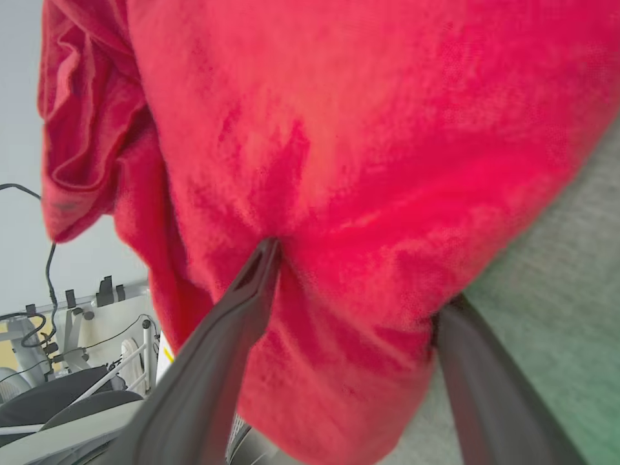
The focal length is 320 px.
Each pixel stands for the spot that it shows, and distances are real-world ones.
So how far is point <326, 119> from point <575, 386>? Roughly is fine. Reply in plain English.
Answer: The straight-line distance between point <326, 119> and point <575, 386> is 9 centimeters.
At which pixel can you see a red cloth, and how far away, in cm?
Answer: <345, 130>, 8 centimeters
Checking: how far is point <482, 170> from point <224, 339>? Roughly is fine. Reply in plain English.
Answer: Point <224, 339> lies at a distance from point <482, 170> of about 7 centimeters.
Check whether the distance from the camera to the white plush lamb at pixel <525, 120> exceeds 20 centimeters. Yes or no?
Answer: There isn't a white plush lamb in this view.
